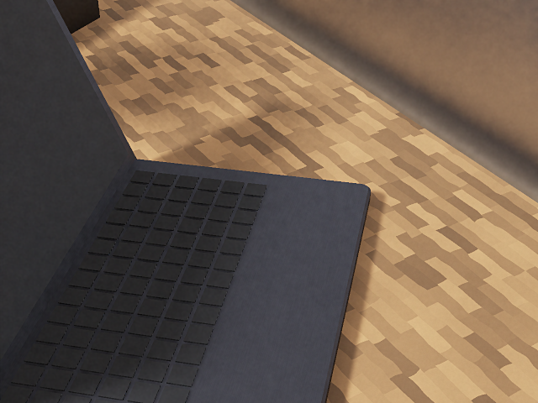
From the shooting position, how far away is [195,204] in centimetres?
74.4

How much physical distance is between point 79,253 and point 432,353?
26.5 centimetres

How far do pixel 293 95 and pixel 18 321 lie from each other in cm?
39.4

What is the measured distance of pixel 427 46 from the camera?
0.86 m

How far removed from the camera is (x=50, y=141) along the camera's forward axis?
68.9 cm

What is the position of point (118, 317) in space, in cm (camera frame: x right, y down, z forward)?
(-10.1, 7.8, 63.6)

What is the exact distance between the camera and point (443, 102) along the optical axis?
86.9cm

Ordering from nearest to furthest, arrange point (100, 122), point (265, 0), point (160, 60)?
point (100, 122), point (160, 60), point (265, 0)

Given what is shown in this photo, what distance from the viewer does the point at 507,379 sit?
23.82 inches

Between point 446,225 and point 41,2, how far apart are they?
13.96 inches

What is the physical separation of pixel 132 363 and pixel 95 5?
1.841ft

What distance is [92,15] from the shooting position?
1050 millimetres

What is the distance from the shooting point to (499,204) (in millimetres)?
762

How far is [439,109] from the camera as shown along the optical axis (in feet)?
2.88

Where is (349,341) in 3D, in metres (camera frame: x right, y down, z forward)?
(0.054, 0.094, 0.634)

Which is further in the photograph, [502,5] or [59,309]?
[502,5]

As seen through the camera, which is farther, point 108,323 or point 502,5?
point 502,5
